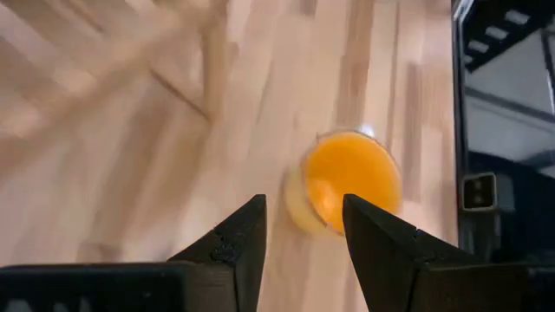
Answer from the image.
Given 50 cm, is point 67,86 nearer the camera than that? Yes.
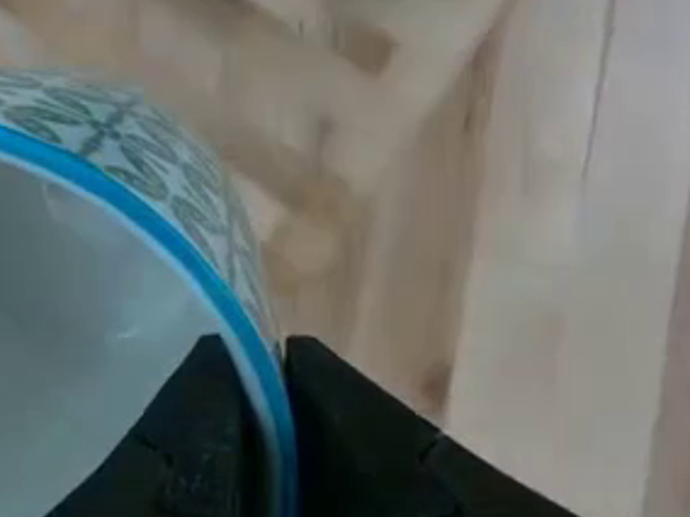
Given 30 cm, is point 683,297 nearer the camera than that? No.
